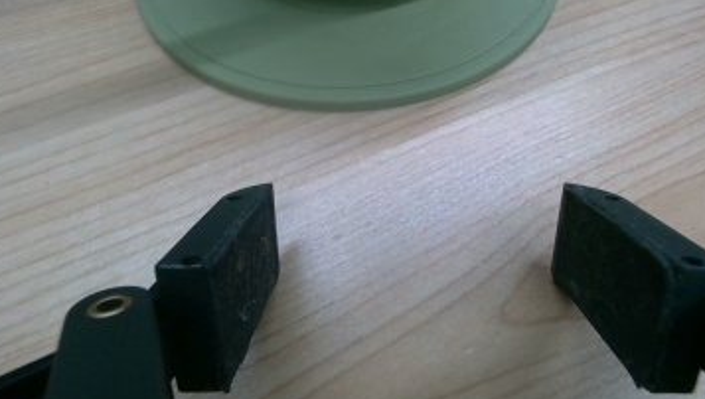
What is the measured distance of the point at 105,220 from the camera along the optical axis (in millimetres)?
116

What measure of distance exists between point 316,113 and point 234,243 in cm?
6.8

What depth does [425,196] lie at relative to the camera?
11.4 centimetres

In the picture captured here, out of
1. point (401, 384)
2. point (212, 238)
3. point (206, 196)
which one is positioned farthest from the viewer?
point (206, 196)

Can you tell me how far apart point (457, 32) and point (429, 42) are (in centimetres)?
1.0

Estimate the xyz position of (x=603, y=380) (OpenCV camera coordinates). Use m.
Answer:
(0.055, 0.039, 0.091)

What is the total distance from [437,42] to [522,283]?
0.261ft

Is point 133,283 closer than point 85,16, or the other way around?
point 133,283

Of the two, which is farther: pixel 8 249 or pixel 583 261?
pixel 8 249

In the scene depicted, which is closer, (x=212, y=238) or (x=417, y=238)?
(x=212, y=238)

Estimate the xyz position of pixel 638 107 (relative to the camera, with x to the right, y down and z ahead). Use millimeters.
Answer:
(87, -28, 125)

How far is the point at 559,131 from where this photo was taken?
0.400 feet

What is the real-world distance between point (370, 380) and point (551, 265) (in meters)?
0.052

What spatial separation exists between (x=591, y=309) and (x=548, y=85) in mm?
79

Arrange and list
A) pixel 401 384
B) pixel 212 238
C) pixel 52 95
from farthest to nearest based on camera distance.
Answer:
1. pixel 52 95
2. pixel 401 384
3. pixel 212 238

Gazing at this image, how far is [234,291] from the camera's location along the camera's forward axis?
71mm

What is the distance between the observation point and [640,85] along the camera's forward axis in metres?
0.129

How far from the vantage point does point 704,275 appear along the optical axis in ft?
0.188

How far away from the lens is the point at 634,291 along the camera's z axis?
0.216 feet

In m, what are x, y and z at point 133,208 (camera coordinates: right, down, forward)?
(-0.058, 0.002, 0.117)

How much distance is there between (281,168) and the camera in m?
0.121

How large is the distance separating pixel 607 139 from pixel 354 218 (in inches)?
3.03

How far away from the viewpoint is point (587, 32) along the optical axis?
14.1 cm
